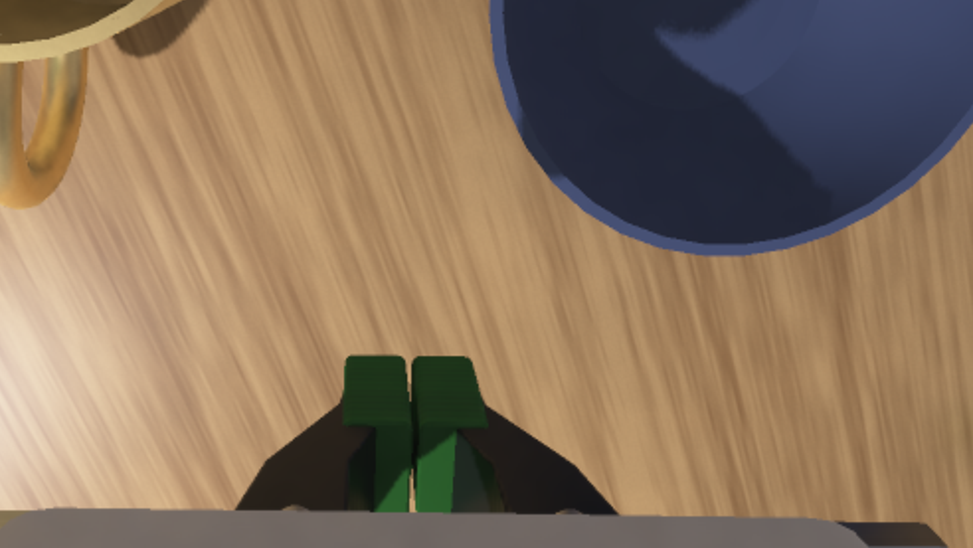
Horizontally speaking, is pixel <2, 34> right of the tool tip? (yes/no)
no
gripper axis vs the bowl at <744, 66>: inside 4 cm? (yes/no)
no
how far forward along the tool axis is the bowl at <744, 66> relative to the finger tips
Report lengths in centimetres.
9.3 cm along the approach axis.
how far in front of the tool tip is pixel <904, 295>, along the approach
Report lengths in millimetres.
Roughly 100 mm.
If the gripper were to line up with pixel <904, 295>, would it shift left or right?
Right!
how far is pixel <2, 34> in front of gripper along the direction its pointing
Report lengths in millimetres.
Looks like 19 mm.
